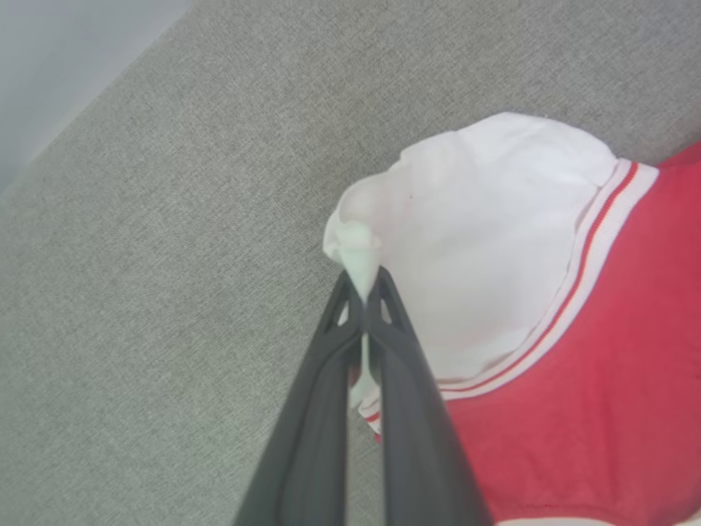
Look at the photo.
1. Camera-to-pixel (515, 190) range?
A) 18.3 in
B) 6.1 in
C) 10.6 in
B
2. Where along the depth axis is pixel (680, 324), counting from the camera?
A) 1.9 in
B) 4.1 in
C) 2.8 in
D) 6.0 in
D
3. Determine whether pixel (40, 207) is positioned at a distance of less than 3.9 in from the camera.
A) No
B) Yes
A
